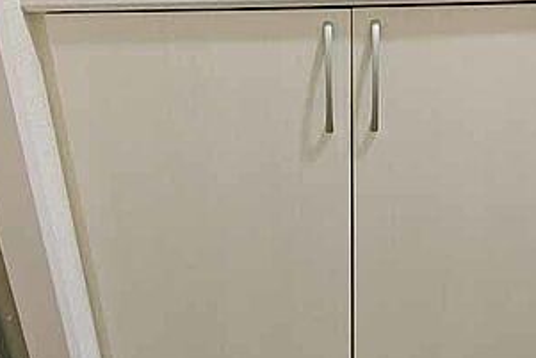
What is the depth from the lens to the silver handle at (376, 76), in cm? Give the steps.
Edge pixels: (375, 19), (375, 134)
True size parallel to the image plane ≈ 15.8 cm
Size in pixels = 134 − 19 = 115 px
Focal length ≈ 590 px
Depth = focal length × true size / size in pixels = 590 × 15.8 / 115 = 81.1 cm
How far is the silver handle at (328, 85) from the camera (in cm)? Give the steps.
Edge pixels: (328, 21), (329, 135)
True size parallel to the image plane ≈ 15.7 cm
Size in pixels = √((329 − 328)² + (135 − 21)²) = 114 px
Depth = focal length × true size / size in pixels = 590 × 15.7 / 114 = 81.3 cm
